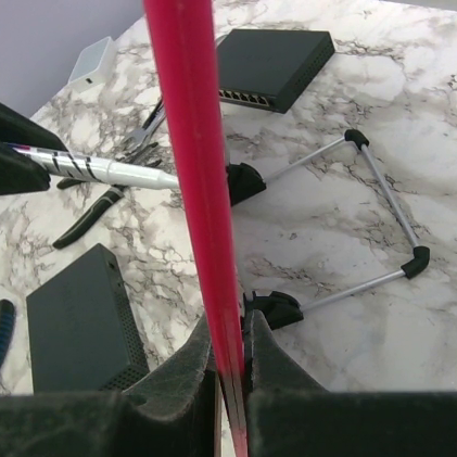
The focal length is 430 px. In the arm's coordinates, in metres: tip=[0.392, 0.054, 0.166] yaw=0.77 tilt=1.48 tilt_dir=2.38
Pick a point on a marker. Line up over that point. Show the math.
Marker: at (61, 163)
Spot straight below the gripper: (349, 423)
Gap right in the image: about -0.060 m
Gap up in the image: about 0.061 m
Image right, in the arm's axes = (cos(yaw), sin(yaw)) = (cos(0.77), sin(0.77)) = (0.718, 0.696)
Image up, in the arm's axes = (-sin(yaw), cos(yaw)) = (-0.696, 0.718)
Move = gap right * image right + gap up * image up = -0.060 * (0.718, 0.696) + 0.061 * (-0.696, 0.718) = (-0.086, 0.002) m
Target = tip + move = (0.392, 0.054) + (-0.086, 0.002) = (0.306, 0.056) m
Distance to move = sqrt((-0.086)^2 + 0.002^2) = 0.086 m
Lined up before the move (within 0.02 m)? 0.086 >= 0.02, so no
